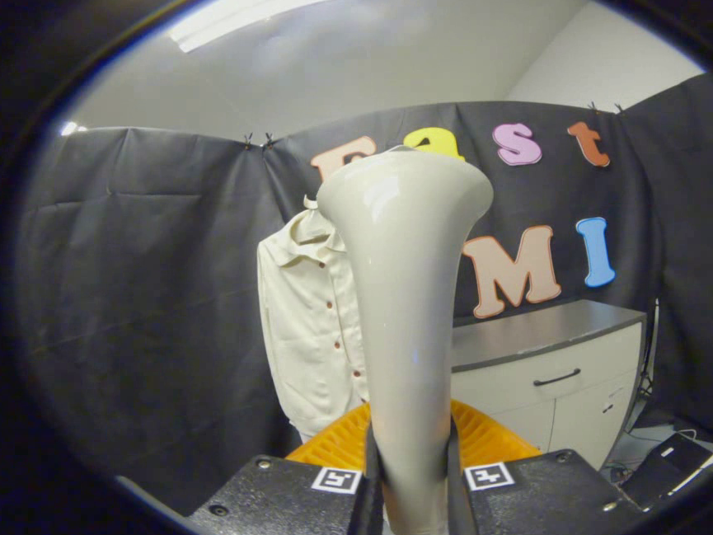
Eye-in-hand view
Quick one: depth of the spot at 288,402? Use a full sentence.

The spot at 288,402 appears at a camera distance of 60.1 cm.

I need to know if the spot at 222,275 is closer than 190 cm to the camera. True or false?

True.

Is the spot at 593,451 farther from the camera than the spot at 640,212, or is it the other way around? Use a full sentence.

Depth comparison of the spot at 593,451 and the spot at 640,212: the farther is the spot at 640,212.

